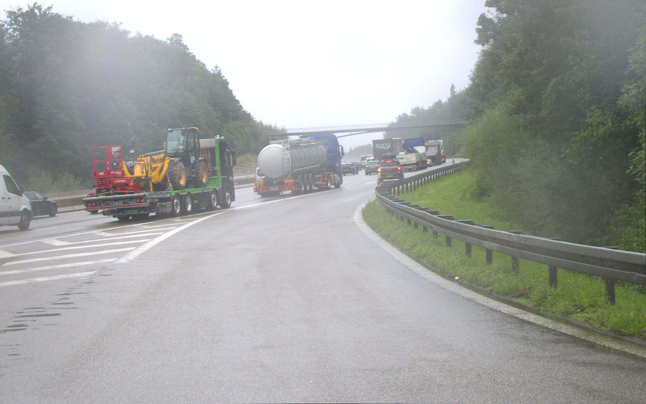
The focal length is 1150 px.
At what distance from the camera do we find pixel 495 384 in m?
8.52

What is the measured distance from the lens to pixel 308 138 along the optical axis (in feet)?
231

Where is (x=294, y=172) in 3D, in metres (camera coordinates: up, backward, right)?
(1.46, -66.19, -1.50)

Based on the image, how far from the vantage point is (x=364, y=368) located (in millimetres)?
9201

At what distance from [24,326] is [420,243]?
12281 millimetres

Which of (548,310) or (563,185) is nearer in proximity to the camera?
(548,310)

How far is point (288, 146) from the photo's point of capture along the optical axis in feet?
217

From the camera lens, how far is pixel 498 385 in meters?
8.49

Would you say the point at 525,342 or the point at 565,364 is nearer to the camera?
the point at 565,364

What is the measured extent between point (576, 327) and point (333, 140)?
65.5m

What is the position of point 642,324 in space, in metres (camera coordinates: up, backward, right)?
(-1.17, -10.68, 2.98)

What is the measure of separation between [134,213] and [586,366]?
1481 inches

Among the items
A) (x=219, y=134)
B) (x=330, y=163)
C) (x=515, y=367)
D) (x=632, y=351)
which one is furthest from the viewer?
(x=330, y=163)

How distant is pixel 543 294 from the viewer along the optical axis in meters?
13.7

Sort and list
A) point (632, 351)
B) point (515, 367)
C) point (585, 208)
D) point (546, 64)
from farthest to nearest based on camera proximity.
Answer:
1. point (546, 64)
2. point (585, 208)
3. point (632, 351)
4. point (515, 367)

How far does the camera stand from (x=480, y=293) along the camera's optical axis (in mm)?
15177

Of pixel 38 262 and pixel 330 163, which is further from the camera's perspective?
pixel 330 163

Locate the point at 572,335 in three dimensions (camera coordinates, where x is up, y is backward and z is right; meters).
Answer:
(-1.30, -10.98, 2.40)

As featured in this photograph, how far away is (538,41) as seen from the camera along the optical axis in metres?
30.6

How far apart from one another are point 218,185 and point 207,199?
1937 millimetres

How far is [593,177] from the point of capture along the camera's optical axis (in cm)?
2903

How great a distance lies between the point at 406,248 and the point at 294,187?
42235 millimetres

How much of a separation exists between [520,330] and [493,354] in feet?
5.70
